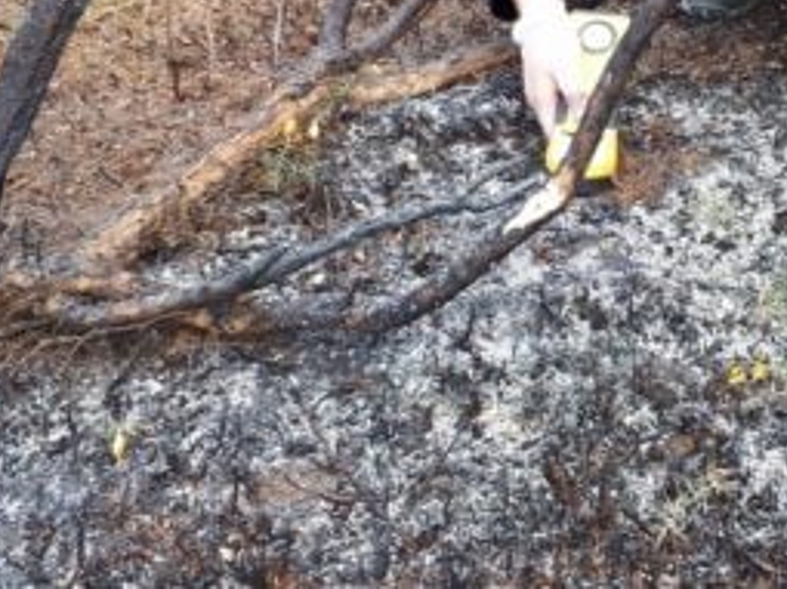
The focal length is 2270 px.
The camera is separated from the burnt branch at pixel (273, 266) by 204 cm.
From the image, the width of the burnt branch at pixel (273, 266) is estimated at 3 cm.
